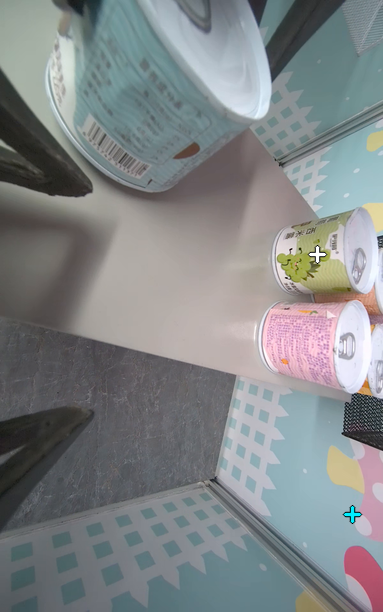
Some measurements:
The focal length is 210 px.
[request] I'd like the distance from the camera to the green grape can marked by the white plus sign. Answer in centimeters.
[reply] 18.2cm
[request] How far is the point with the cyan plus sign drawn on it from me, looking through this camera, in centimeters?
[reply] 44.1cm
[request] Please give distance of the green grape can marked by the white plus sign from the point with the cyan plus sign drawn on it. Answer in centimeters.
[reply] 58.1cm
